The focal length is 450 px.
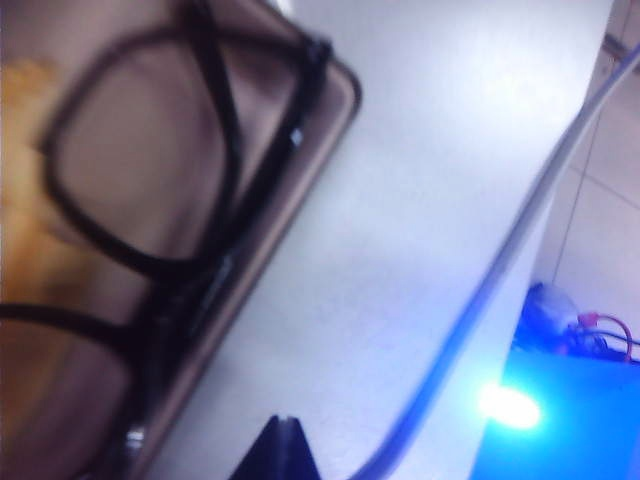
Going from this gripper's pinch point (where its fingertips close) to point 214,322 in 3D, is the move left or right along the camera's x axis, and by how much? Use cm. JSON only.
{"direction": "left", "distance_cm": 2.1}

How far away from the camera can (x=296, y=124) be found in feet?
0.431

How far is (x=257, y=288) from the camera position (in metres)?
0.128

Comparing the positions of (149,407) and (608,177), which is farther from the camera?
(608,177)

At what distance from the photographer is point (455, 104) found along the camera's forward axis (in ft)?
0.512

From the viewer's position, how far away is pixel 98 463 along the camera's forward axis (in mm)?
111

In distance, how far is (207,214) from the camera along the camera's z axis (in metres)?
0.121

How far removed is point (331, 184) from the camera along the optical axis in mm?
138

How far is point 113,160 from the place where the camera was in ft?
0.375

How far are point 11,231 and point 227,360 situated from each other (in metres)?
0.060

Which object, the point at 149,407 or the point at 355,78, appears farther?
the point at 355,78

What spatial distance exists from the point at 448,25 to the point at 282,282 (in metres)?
0.106

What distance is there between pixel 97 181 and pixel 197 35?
1.83 inches

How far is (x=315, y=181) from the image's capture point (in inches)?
5.34

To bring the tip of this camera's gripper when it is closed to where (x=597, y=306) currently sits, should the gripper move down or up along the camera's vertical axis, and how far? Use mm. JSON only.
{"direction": "down", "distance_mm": 100}

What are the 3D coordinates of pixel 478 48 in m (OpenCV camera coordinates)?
(0.053, -0.068, 0.161)

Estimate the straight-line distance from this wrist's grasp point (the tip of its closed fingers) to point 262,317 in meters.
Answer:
0.038

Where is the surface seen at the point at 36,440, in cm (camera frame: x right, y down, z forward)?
(-6.9, 4.7, 10.7)

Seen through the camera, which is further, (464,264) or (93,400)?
(464,264)

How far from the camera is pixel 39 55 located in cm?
10.8

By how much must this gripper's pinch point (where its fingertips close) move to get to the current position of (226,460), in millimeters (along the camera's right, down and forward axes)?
(-18, 21, 28)

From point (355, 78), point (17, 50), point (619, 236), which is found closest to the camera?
point (17, 50)

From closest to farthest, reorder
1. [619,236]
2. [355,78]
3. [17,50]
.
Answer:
[17,50] < [355,78] < [619,236]

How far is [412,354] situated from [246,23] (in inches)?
4.30

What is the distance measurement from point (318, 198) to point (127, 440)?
0.266 feet

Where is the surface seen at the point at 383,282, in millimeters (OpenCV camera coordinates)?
(17, 13, 142)
